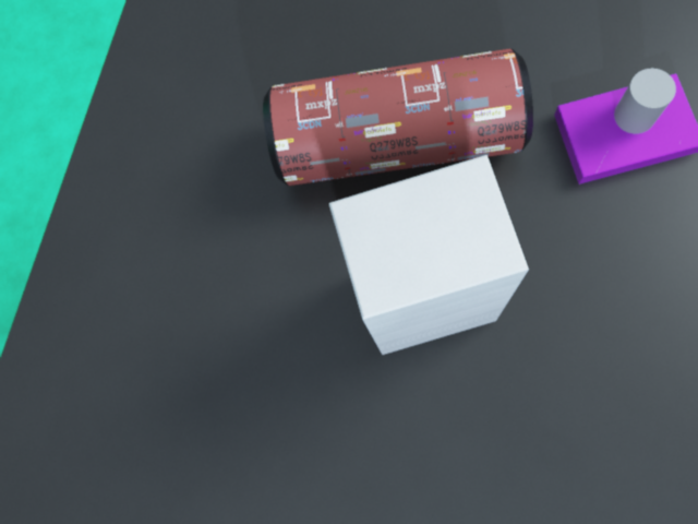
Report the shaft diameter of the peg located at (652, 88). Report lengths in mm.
21 mm
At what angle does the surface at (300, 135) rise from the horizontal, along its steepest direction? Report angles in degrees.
28 degrees
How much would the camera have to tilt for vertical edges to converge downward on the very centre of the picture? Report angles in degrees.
15 degrees
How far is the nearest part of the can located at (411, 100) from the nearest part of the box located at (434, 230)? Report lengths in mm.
38 mm
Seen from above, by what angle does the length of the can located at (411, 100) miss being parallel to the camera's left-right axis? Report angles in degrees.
6 degrees
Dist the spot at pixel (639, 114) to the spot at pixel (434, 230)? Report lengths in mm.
160 mm
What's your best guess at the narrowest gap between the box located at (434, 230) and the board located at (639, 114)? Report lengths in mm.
68 mm
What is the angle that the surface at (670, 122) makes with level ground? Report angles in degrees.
0 degrees
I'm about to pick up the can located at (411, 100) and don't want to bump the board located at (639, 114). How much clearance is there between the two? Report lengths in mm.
21 mm
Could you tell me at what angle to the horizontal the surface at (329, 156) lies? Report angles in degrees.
56 degrees
